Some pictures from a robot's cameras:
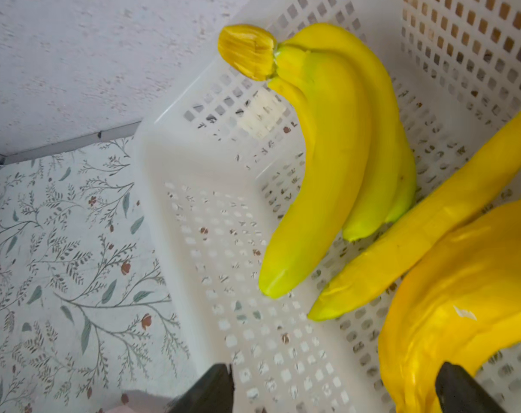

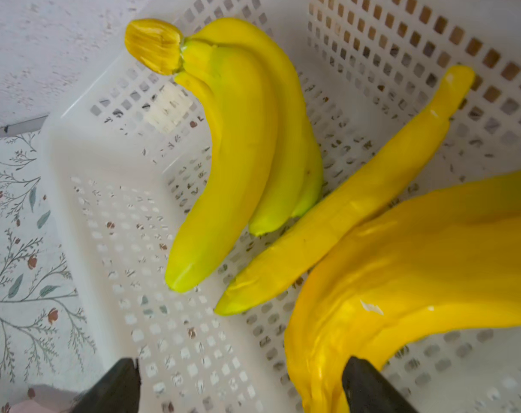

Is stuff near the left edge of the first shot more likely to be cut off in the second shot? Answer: yes
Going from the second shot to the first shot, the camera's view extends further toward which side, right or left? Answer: left
